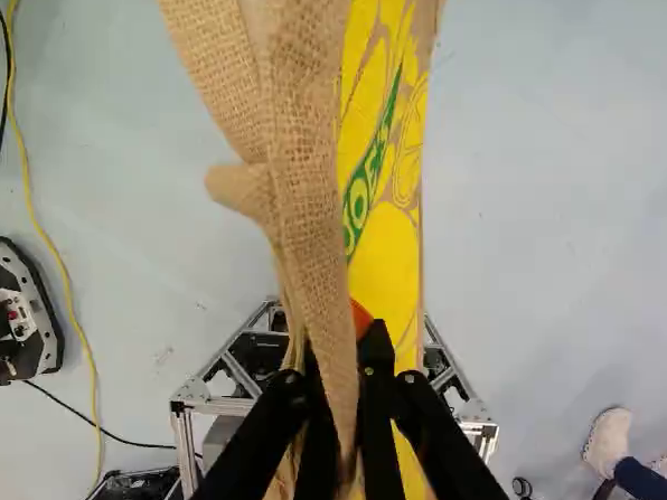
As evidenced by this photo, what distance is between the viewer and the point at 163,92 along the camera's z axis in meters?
0.90

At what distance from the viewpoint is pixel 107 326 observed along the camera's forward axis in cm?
107.1

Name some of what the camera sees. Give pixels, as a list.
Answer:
- bag (304, 132)

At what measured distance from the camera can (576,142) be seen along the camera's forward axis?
2.653ft

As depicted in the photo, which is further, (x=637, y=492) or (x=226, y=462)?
(x=637, y=492)

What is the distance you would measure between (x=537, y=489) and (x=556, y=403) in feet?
1.57

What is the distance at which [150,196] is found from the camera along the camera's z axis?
965 millimetres

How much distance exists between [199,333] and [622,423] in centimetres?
171.0

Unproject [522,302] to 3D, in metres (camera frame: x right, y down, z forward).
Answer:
(0.686, 0.191, 0.923)

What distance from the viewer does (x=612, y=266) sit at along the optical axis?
0.86 meters

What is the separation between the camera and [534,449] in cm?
103.4

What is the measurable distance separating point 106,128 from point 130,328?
0.72 meters

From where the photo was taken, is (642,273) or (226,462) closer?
(226,462)

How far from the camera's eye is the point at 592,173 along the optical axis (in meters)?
0.82

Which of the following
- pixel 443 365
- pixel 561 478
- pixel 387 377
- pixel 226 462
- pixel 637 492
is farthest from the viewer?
pixel 561 478

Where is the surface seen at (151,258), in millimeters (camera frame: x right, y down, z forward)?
(-658, 34, 1008)

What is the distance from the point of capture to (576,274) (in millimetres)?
884

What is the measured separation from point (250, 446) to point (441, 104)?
0.97 metres
